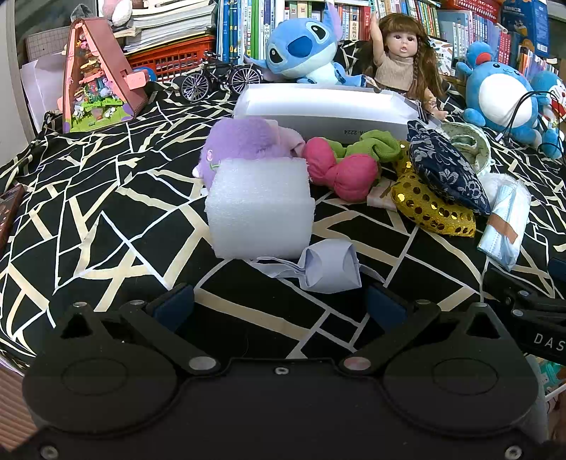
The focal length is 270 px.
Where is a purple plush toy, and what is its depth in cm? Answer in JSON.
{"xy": [250, 138], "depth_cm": 20.0}
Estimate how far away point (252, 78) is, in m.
0.514
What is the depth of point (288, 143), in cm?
22.3
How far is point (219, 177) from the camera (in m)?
0.164
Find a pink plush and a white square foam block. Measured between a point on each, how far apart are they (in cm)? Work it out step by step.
Pink plush: at (350, 178), depth: about 20.3 cm
White square foam block: at (260, 205), depth: about 14.7 cm
Difference across the image: about 7.1 cm
Depth difference = 20.3 - 14.7 = 5.6 cm
Total distance = sqrt(difference across the image^2 + depth difference^2) = sqrt(7.1^2 + 5.6^2) = 9.0 cm
